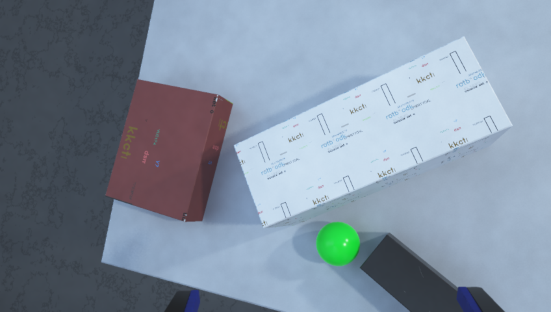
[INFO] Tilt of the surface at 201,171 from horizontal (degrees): 89°
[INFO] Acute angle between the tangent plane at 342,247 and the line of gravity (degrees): 67°
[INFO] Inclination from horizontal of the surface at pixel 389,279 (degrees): 0°
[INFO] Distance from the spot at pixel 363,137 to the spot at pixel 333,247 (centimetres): 10.7 cm
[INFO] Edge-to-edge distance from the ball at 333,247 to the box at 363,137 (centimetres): 1.2 cm
